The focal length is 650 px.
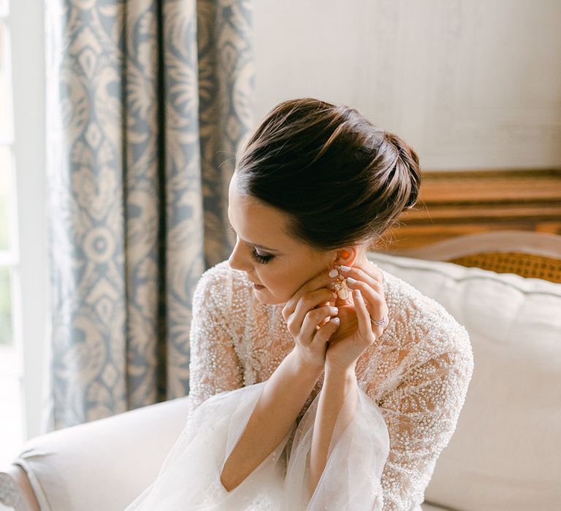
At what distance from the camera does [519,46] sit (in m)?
2.19

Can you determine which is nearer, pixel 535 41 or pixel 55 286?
pixel 55 286

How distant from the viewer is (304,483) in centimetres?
117

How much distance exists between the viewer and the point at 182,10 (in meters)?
1.61

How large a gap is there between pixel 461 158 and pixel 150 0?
45.6 inches

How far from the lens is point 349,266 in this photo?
41.9 inches

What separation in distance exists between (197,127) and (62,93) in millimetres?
345

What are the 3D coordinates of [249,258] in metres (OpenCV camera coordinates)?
(-0.05, 0.01, 1.06)

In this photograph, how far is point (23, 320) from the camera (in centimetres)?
205

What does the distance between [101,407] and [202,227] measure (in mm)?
572

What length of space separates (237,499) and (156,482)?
0.51 ft

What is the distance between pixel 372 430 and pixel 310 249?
0.35 metres

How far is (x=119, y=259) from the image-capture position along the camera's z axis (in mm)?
1708

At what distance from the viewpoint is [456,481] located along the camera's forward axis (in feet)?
4.73

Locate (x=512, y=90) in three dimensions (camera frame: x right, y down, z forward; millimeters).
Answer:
(797, -566, 2219)

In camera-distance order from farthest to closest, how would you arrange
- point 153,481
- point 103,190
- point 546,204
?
point 546,204, point 103,190, point 153,481

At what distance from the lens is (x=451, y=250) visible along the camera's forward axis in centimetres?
177

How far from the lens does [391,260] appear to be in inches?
66.3

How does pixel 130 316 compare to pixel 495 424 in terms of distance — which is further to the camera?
pixel 130 316

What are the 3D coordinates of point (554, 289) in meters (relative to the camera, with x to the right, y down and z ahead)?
(0.64, 0.08, 1.50)

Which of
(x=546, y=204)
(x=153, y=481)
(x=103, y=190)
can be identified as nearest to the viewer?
(x=153, y=481)

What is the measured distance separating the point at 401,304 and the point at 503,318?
0.38 meters

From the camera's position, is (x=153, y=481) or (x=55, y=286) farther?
(x=55, y=286)
